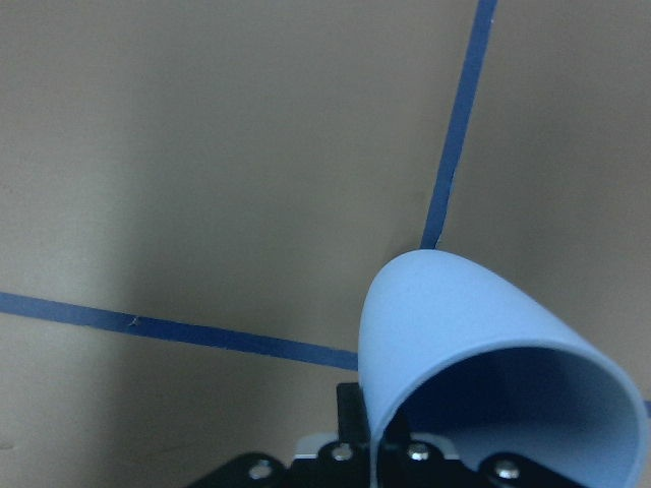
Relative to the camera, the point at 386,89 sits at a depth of 23.5 centimeters.
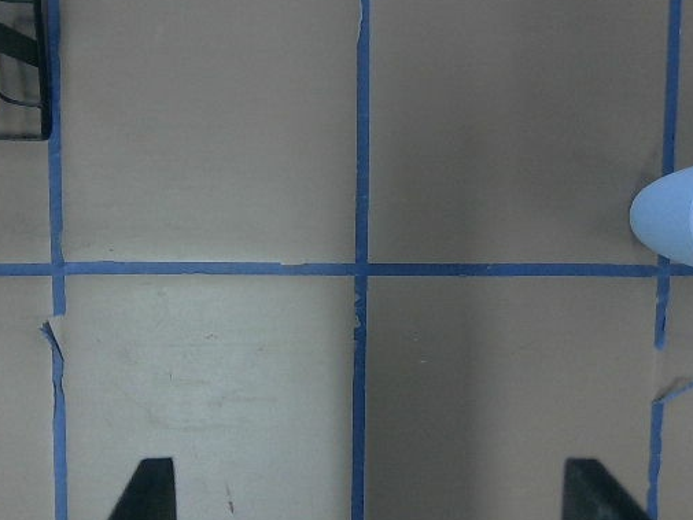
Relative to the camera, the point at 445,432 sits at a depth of 52.4 centimeters.
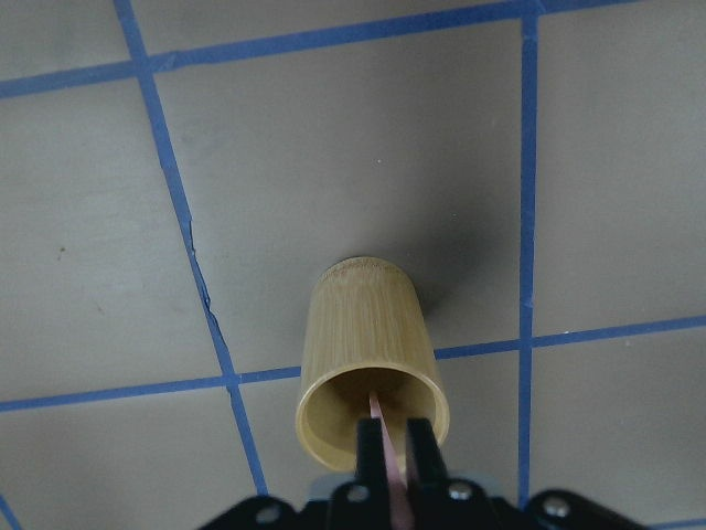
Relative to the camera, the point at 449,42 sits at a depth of 31.2 centimeters.
